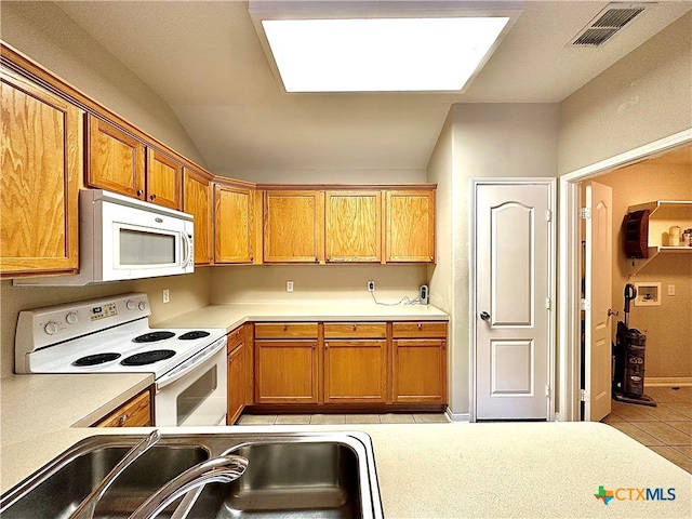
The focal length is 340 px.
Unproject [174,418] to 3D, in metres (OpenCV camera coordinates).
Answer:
(-0.86, 0.80, 1.71)

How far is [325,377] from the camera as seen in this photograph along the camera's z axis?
3.04 meters

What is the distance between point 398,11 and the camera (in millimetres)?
1497

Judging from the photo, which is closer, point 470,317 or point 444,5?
point 444,5

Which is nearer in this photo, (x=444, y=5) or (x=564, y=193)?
(x=444, y=5)

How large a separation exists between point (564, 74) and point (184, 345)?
310 centimetres

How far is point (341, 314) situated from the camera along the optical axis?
3076 mm

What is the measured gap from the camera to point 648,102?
1.96 m

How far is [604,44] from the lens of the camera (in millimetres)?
2041

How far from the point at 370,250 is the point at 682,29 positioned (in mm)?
2517

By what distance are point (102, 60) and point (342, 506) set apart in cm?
271

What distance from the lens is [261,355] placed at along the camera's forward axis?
3041mm

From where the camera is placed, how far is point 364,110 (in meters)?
2.92

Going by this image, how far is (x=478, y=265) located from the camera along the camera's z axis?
9.29 ft

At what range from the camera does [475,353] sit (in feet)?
9.33

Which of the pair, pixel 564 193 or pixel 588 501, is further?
pixel 564 193

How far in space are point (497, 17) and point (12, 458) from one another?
7.61ft

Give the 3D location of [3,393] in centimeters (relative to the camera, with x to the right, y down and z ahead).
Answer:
(-134, 52, 134)

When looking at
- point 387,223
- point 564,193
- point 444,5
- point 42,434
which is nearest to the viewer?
point 42,434

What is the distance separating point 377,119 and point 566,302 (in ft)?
7.22

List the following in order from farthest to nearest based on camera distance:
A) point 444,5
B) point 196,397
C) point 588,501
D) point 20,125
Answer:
point 196,397, point 444,5, point 20,125, point 588,501

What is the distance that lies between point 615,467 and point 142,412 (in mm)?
1695

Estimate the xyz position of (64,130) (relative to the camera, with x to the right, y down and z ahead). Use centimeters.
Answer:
(-116, -53, 140)
